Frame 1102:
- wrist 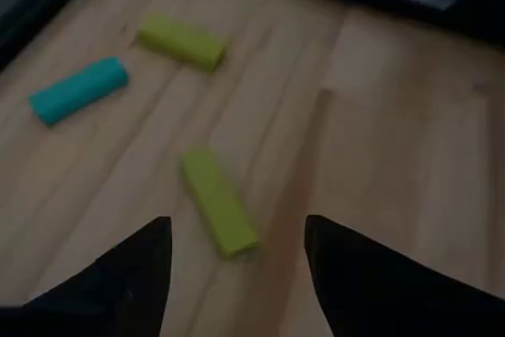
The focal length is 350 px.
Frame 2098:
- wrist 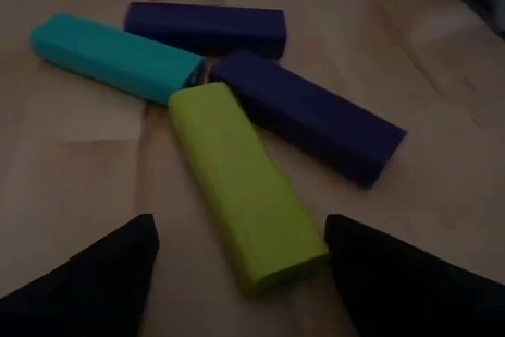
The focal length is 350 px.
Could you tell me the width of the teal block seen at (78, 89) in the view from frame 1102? approximately 2.8 centimetres
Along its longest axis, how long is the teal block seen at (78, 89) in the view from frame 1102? approximately 7.7 centimetres
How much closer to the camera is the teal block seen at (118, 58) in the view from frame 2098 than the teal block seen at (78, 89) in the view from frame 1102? 12.7 centimetres
